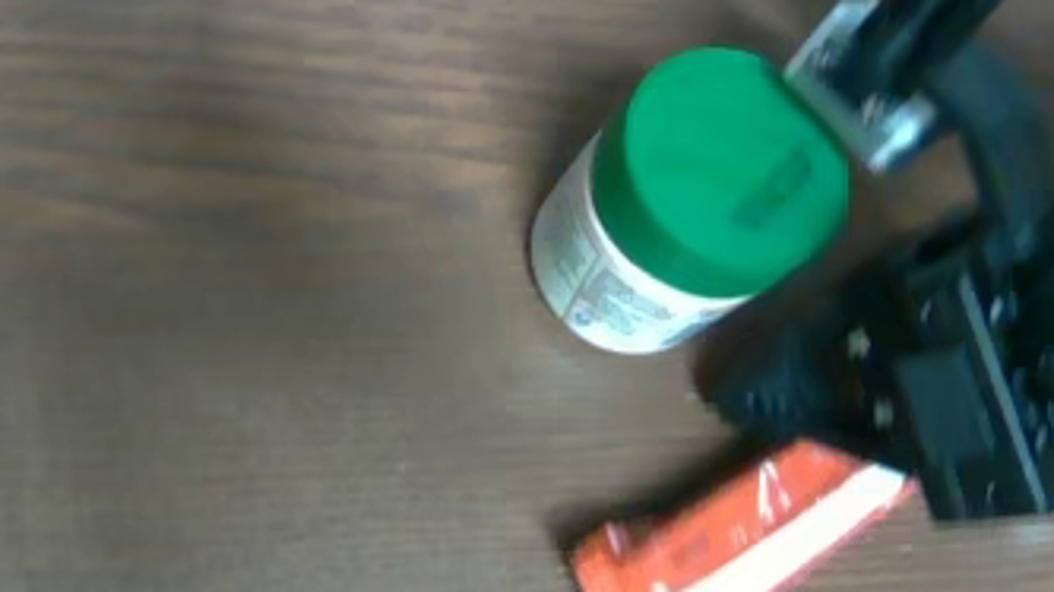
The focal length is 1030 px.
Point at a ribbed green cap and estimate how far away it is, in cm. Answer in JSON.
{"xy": [716, 182], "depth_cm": 26.9}
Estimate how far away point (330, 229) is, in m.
0.33
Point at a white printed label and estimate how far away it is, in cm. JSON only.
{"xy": [628, 311], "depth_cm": 30.5}
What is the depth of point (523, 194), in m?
0.35
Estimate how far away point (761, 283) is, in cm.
27.7
